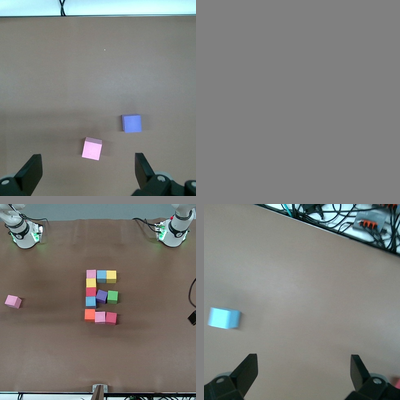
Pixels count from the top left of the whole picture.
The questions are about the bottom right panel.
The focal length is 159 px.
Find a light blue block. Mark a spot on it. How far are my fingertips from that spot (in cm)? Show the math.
Where the fingertips would meet: at (303, 363), depth ≈ 16.4 cm
Light blue block: at (224, 318), depth ≈ 50.9 cm
Forward = object depth − fingertip depth = 50.9 − 16.4 = 34.5 cm
Right of the fingertips ≈ -28.0 cm
Down from the fingertips ≈ -1.6 cm
Straight-line distance = √(forward² + right² + down²) = √(34.5² + (-28.0)² + (-1.6)²) = 44.5 cm
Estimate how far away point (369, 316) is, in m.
0.532
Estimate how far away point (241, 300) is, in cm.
56.7
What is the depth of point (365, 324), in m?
0.532
